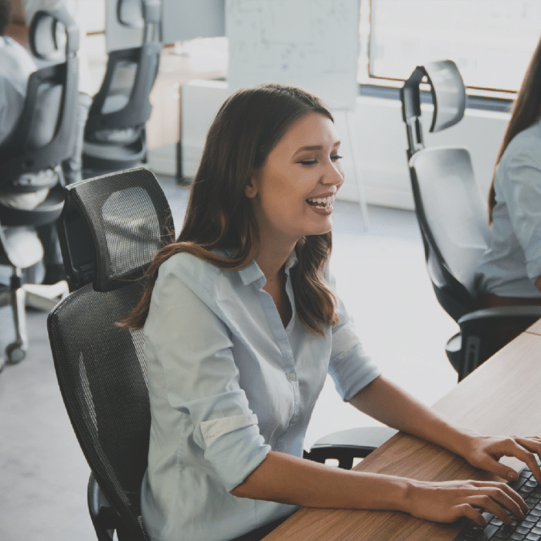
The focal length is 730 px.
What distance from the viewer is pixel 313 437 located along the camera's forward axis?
7.49ft

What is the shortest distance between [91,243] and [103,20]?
521 cm

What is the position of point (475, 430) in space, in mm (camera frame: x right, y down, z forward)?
(316, 247, 1118)

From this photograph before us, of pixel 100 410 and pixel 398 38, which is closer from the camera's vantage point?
pixel 100 410

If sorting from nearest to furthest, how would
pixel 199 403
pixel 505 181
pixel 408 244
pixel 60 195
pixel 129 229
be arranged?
pixel 199 403, pixel 129 229, pixel 505 181, pixel 60 195, pixel 408 244

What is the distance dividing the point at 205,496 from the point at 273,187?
46 cm

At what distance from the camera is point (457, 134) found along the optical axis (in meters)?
4.27

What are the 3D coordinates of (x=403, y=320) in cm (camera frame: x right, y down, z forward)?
(58, 22, 318)

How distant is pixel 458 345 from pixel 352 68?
2.61 m

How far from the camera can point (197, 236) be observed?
1120 millimetres

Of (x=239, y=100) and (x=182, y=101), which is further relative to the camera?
(x=182, y=101)

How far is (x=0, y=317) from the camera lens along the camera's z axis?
308 centimetres

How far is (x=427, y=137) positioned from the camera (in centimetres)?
438

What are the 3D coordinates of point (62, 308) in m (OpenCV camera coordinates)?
(-0.31, 0.06, 1.07)

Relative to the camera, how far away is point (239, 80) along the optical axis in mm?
4457

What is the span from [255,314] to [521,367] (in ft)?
1.80

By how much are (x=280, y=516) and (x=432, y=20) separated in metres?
3.96

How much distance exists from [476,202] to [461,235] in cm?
14

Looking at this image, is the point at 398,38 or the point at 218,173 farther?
the point at 398,38

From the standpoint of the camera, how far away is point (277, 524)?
107 cm

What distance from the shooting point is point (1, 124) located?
8.85ft

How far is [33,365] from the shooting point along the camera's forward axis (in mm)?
2701

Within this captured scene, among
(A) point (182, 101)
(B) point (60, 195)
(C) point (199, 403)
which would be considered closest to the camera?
(C) point (199, 403)
